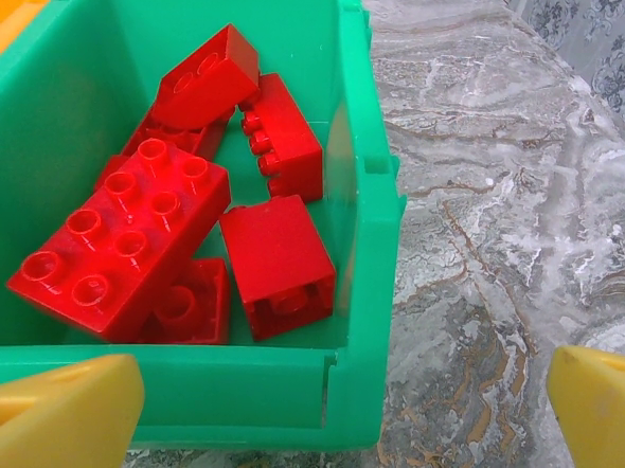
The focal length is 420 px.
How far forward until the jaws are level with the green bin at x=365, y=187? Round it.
Approx. 3cm.
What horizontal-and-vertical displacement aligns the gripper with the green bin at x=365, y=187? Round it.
Right: 1cm and up: 3cm.
